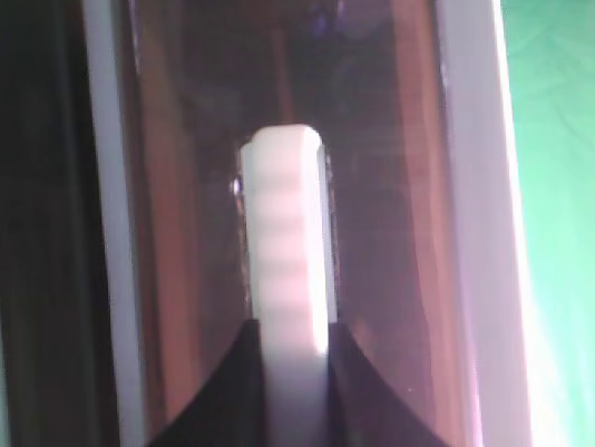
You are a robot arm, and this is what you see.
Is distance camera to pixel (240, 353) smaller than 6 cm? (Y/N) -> N
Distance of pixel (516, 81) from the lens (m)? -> Maybe 0.317 m.
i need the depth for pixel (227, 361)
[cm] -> Roughly 9.5 cm from the viewpoint.
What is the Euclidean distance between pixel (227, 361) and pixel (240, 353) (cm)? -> Best guess: 0.3 cm.
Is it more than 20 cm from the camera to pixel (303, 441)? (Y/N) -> N
